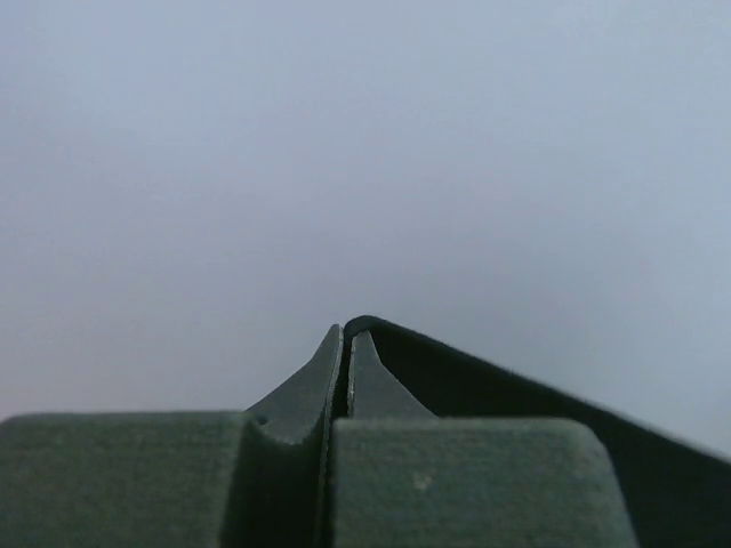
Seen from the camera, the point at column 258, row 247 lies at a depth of fifteen inches.
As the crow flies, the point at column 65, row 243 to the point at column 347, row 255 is nine inches.
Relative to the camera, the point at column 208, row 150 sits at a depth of fourteen inches.
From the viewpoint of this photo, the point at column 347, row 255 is fifteen inches away.
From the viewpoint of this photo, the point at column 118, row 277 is fifteen inches away.
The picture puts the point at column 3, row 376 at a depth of sixteen inches.
